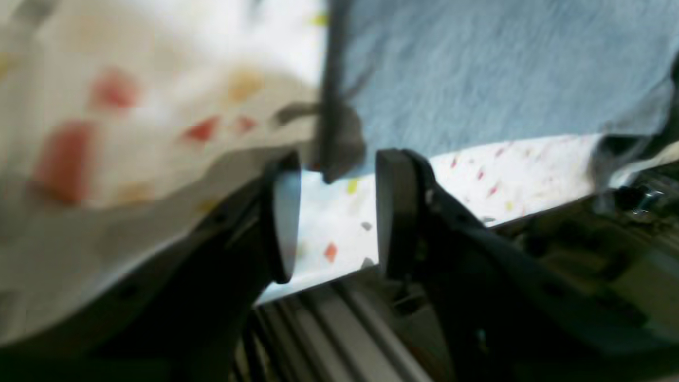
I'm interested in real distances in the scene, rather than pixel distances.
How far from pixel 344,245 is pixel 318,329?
9.8 centimeters.
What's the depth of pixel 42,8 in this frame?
6.8 centimeters.
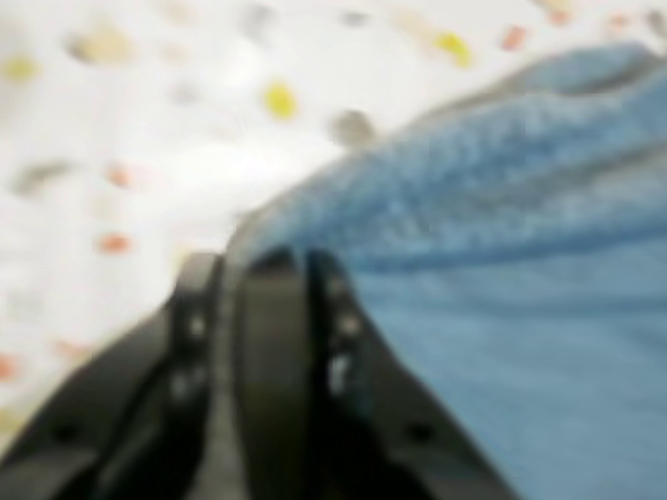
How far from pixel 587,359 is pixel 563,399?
1.3 centimeters.
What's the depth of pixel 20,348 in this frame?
21.0 centimeters.
